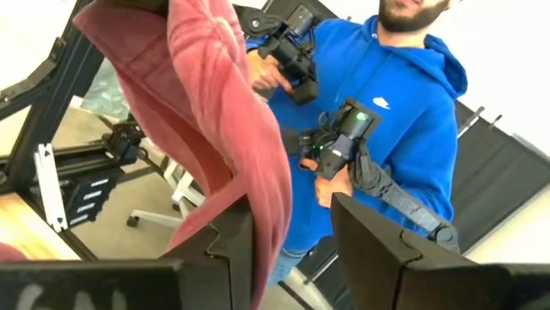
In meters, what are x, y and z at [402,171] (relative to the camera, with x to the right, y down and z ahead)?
(0.337, 0.038, 0.743)

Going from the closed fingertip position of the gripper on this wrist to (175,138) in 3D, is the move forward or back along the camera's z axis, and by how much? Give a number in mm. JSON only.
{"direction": "forward", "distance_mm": 36}

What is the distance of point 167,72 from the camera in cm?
14.2

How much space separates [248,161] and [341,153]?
51.1 cm

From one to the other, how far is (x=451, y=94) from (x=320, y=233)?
538 millimetres

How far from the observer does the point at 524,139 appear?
190.7 cm

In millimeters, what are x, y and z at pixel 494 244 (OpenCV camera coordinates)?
(1631, 647, 2062)

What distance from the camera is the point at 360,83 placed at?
76.4 centimetres

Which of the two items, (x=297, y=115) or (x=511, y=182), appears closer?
(x=297, y=115)

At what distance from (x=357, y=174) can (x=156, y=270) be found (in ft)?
1.923

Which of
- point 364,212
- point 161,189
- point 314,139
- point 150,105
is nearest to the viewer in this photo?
point 364,212

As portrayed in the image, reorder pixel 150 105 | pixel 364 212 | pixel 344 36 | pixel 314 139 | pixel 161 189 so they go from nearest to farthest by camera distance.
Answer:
pixel 364 212 < pixel 150 105 < pixel 314 139 < pixel 344 36 < pixel 161 189

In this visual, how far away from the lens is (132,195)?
1.886 metres

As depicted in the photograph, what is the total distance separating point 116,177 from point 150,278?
0.789 metres

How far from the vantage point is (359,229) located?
0.082 meters

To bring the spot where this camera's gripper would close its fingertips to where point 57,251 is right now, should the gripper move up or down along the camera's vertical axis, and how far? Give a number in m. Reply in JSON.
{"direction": "down", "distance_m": 0.138}

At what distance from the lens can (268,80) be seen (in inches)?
28.26

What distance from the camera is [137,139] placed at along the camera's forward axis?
28.35 inches

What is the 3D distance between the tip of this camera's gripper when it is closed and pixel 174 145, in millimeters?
79

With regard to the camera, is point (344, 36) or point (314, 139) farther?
point (344, 36)

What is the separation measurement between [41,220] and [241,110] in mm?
565

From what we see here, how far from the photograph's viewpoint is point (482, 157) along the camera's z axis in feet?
6.368

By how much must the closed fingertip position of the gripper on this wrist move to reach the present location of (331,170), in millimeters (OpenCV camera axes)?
(108, 10, 496)

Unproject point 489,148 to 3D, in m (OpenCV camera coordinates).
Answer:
(1.486, -0.063, 1.925)

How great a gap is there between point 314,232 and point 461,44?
186.7 cm

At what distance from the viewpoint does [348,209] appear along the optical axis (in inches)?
3.52

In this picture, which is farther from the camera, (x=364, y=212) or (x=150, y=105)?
(x=150, y=105)
